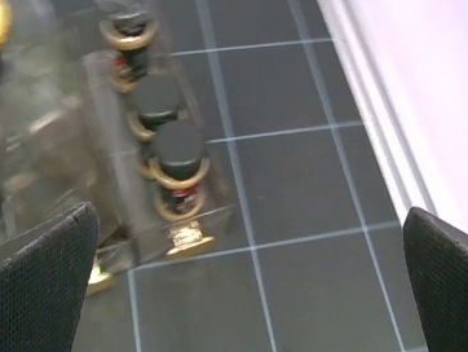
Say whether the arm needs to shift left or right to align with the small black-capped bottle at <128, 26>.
left
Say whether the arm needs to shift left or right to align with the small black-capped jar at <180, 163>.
left
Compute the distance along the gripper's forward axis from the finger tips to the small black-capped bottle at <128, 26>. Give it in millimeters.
260
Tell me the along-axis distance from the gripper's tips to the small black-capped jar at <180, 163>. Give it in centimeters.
13.9
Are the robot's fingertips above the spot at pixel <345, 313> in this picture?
yes
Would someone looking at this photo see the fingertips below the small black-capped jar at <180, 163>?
yes
